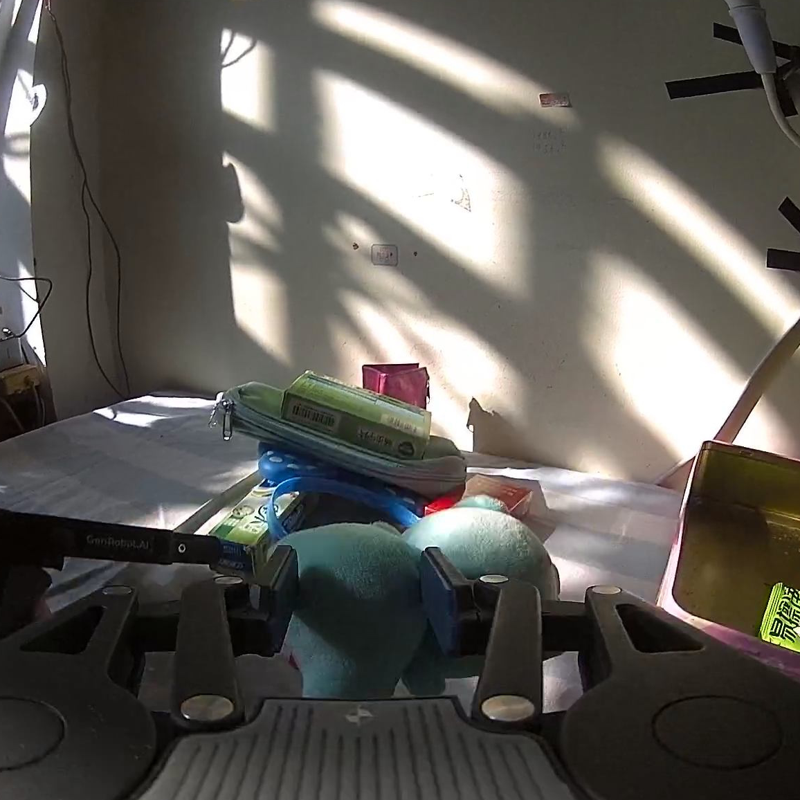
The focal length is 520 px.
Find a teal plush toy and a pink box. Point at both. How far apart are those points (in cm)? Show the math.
Teal plush toy: at (358, 635), depth ≈ 12.1 cm
Pink box: at (404, 382), depth ≈ 52.8 cm
Gap across the image ≈ 11.3 cm
Depth gap = 52.8 - 12.1 = 40.7 cm
Total distance = √(gap across the image² + depth gap²) = √(11.3² + 40.7²) = 42.2 cm
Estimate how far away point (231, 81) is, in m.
0.574
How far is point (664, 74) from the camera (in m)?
0.336
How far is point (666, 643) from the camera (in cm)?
7.0
